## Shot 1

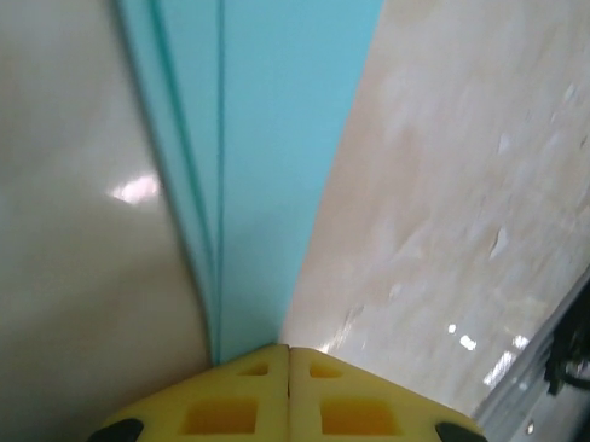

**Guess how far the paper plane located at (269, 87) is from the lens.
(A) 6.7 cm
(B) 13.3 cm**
(A)

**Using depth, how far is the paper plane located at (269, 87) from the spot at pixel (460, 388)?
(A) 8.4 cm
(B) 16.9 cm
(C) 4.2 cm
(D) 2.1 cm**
(B)

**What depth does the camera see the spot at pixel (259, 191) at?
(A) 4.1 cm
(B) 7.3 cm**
(B)

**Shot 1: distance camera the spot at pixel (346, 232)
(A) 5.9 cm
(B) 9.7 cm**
(B)

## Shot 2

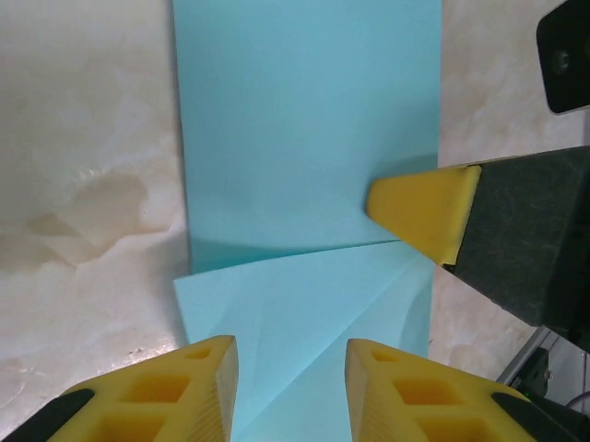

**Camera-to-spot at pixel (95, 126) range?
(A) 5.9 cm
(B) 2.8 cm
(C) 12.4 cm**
(C)

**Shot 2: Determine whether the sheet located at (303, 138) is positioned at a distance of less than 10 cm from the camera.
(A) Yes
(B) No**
(B)

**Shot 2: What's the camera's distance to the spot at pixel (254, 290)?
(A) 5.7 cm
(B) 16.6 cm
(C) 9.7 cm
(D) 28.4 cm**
(B)

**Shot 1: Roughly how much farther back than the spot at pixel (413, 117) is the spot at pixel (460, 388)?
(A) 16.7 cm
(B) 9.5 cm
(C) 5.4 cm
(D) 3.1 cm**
(B)

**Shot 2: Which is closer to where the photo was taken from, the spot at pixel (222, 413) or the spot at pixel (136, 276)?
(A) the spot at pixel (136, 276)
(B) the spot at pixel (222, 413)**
(B)

